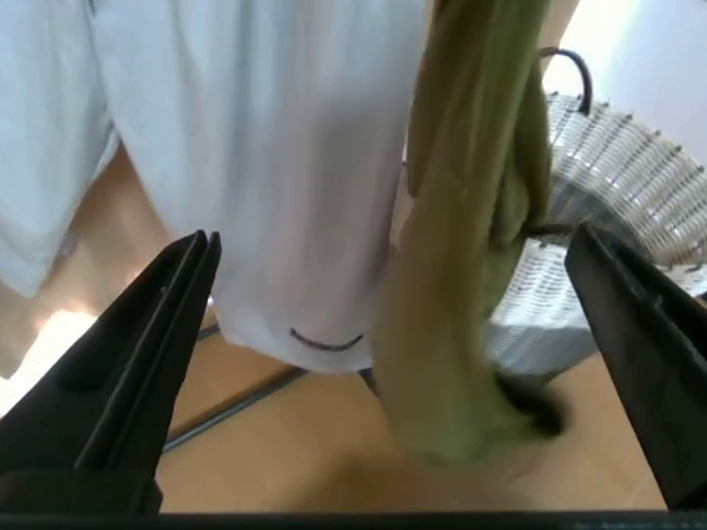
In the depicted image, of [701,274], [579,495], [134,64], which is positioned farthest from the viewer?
[579,495]

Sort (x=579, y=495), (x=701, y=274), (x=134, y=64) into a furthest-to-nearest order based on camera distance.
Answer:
(x=579, y=495)
(x=701, y=274)
(x=134, y=64)

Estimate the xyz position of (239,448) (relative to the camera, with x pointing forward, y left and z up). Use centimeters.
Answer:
(79.6, 18.9, -30.4)

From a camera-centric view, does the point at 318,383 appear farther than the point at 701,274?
Yes

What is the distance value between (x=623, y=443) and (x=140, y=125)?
3.004ft

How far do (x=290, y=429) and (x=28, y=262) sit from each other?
0.47 m

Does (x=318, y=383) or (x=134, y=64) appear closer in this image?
(x=134, y=64)

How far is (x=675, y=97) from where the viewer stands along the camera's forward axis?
101.9 cm

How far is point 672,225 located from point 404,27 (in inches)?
22.19

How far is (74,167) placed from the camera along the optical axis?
0.49 metres

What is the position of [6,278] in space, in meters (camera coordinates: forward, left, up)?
(0.657, 0.476, -0.019)

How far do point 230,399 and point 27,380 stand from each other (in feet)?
1.08

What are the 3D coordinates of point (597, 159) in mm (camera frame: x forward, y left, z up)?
(747, -381, 165)

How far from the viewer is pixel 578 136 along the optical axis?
73.3cm

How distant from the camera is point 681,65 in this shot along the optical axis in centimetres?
98.1

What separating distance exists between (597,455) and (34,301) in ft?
3.15

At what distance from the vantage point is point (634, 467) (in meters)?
0.83

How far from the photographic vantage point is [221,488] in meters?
0.76

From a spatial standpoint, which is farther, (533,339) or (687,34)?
(687,34)

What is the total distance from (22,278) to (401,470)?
2.113ft

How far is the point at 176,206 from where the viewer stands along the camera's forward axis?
513 mm

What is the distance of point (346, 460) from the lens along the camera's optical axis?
0.81m

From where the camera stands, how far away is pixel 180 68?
402mm
